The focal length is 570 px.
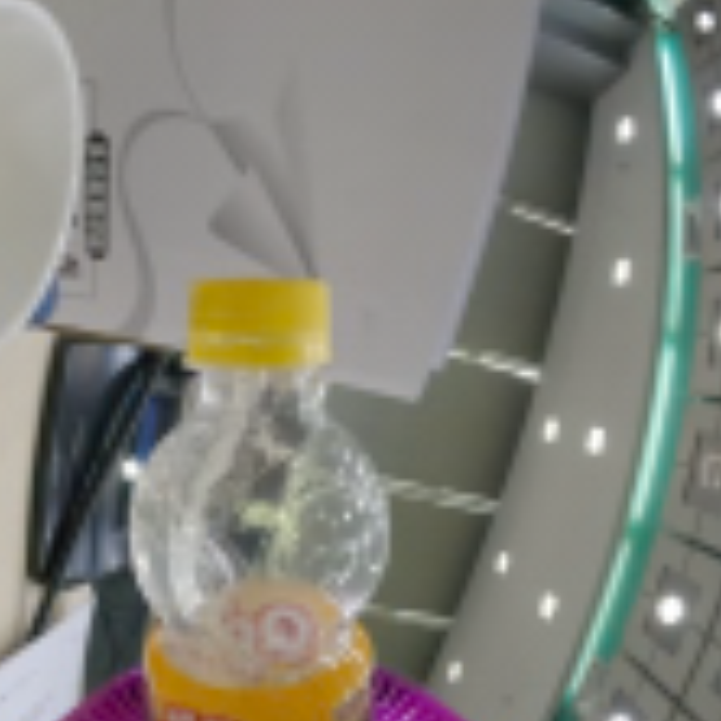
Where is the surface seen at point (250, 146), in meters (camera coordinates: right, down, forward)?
(-0.040, -0.086, 0.212)

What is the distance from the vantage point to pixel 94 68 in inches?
7.66

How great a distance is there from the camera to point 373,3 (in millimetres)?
182

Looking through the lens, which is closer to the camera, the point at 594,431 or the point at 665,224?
the point at 665,224

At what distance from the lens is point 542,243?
5.05 meters

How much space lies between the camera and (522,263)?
5072mm

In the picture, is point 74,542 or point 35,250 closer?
point 35,250

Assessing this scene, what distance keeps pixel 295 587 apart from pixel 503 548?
17.449 ft

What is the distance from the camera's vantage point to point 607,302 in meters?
4.09

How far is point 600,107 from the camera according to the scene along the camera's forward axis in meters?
4.51

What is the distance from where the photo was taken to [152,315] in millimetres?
256

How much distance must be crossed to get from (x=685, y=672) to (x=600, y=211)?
11.684 feet

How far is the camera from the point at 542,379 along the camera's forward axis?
16.669ft

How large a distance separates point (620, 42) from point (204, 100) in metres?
4.87

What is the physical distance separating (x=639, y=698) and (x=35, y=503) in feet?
10.55

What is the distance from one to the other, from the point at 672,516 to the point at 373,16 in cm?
326.5

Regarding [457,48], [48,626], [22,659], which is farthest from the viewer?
[48,626]

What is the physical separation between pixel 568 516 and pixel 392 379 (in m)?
4.15

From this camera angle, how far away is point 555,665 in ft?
11.04

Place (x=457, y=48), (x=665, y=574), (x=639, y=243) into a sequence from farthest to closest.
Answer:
(x=639, y=243) → (x=665, y=574) → (x=457, y=48)

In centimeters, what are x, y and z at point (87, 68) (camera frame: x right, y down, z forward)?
(-10.5, -12.8, 19.4)

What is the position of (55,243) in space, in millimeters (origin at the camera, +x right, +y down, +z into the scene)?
(-89, -38, 152)

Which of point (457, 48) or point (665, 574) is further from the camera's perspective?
point (665, 574)
